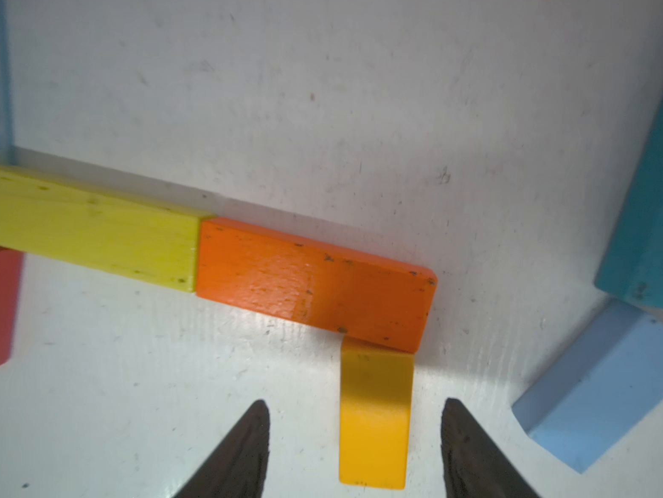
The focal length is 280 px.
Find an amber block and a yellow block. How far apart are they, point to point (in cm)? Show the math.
Amber block: pixel (376, 412), depth ≈ 11.0 cm
Yellow block: pixel (88, 221), depth ≈ 10.4 cm
Offset across the image ≈ 12.6 cm
Depth offset = 11.0 - 10.4 = 0.6 cm
Straight-line distance = √(offset across the image² + depth offset²) = √(12.6² + 0.6²) = 12.6 cm
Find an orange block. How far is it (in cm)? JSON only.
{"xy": [313, 280], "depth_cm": 10.4}
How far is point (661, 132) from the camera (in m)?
0.088
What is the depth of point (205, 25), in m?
0.098
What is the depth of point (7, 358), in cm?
13.4
